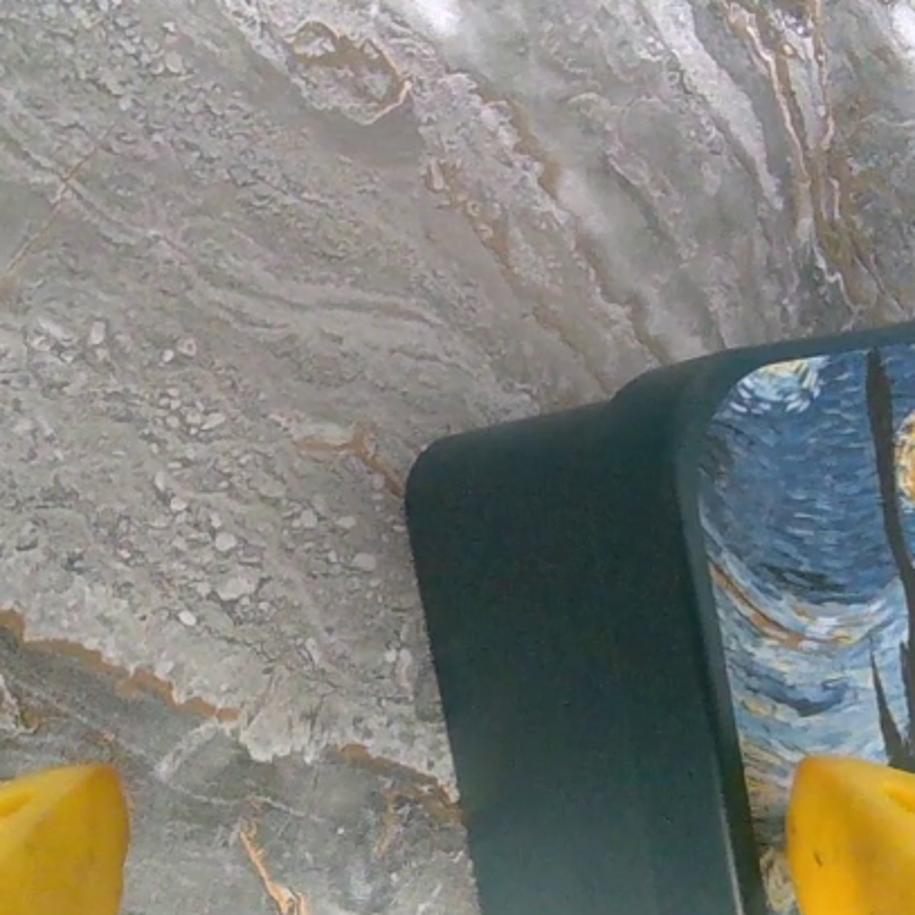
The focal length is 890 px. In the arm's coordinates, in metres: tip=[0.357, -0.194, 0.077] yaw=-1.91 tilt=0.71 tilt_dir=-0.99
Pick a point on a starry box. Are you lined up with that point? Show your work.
Starry box: pixel (864, 547)
Going straight down, the gripper lands at: (282, 727)
Gap right in the picture ≈ 0.049 m
Gap up in the picture ≈ 0.028 m
Picture right, in the arm's axes = (cos(yaw), sin(yaw)) = (cos(-1.91), sin(-1.91)) = (-0.333, -0.943)
Picture up, in the arm's axes = (-sin(yaw), cos(yaw)) = (0.943, -0.333)
Move = gap right × picture right + gap up × picture up = 0.049 × (-0.333, -0.943) + 0.028 × (0.943, -0.333) = (0.010, -0.056) m
Goal = tip + move = (0.357, -0.194) + (0.010, -0.056) = (0.367, -0.250) m
Length of the move = √(0.010² + (-0.056)²) = 0.057 m
Lined up (within 0.02 m)? 0.057 ≥ 0.02, so no
